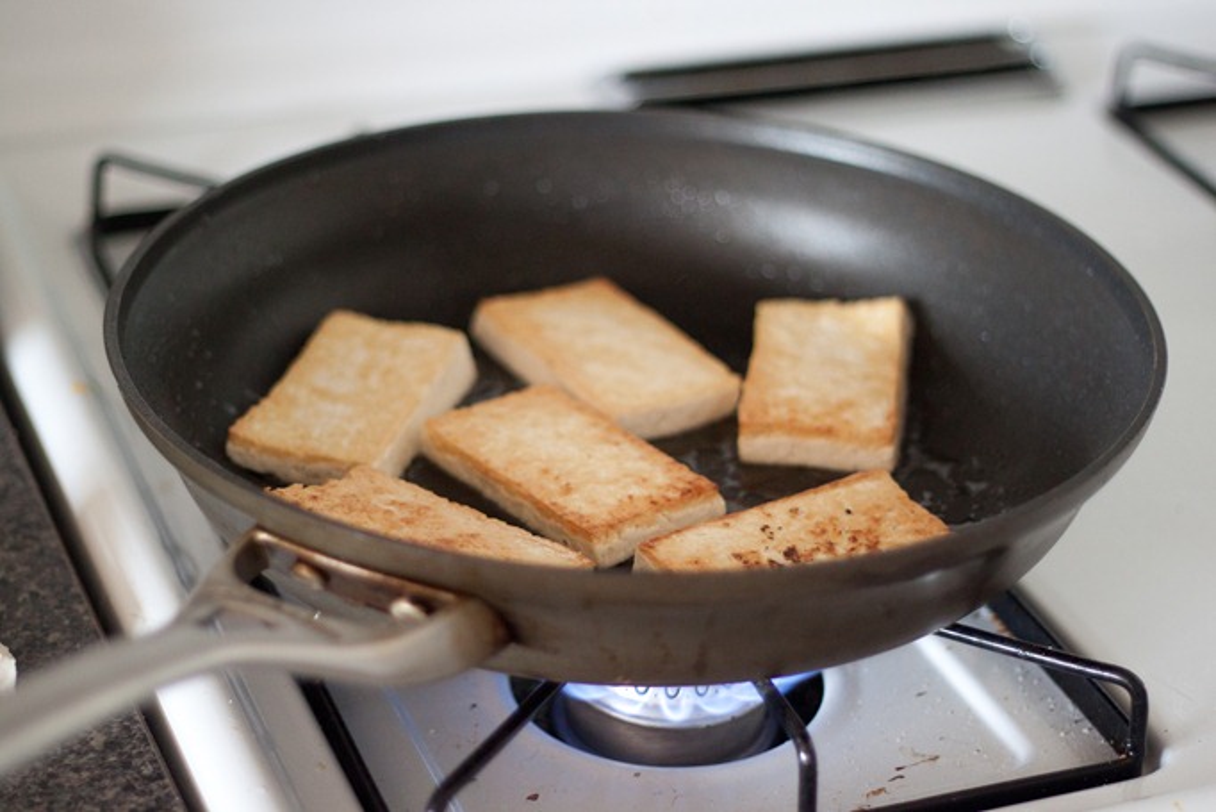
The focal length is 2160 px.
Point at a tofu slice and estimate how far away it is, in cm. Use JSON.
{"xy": [423, 520], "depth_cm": 59.9}
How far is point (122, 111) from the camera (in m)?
0.858
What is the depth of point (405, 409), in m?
0.681
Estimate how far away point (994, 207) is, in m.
0.703
